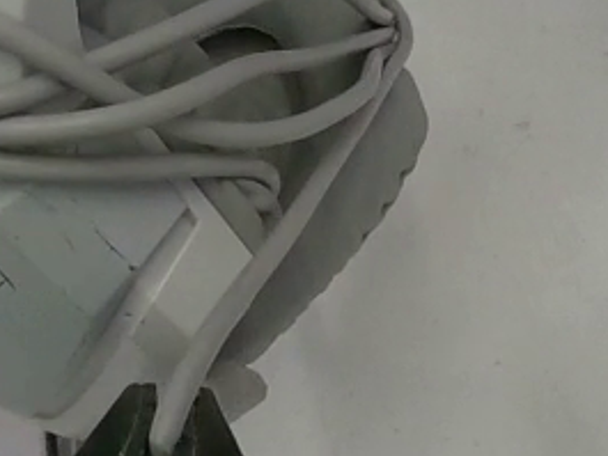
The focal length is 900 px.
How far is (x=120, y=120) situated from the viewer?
0.139 metres

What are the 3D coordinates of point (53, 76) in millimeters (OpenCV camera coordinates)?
(-37, -22, 130)

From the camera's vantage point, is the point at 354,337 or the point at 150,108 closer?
the point at 150,108

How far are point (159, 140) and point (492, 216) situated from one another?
0.242 metres

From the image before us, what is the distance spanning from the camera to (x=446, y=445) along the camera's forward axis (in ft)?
1.091

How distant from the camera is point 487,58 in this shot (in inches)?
16.18

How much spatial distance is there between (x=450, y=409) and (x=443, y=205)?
0.088 m

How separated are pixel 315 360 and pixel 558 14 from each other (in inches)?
7.23

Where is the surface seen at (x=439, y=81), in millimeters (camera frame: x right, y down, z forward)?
(59, -64, 415)

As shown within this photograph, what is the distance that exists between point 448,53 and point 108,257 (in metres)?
0.299

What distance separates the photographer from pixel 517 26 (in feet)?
1.357

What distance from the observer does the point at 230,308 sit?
147 mm

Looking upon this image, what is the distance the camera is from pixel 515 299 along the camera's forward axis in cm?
35.2

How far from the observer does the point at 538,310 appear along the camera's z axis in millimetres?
346

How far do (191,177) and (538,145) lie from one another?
25.3 cm

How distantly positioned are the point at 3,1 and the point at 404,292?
265 mm

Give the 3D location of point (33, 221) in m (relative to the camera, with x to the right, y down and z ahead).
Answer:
(-0.044, -0.001, 0.143)

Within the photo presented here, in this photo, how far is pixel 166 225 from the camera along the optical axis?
152mm

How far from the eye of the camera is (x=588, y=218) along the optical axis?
0.357m
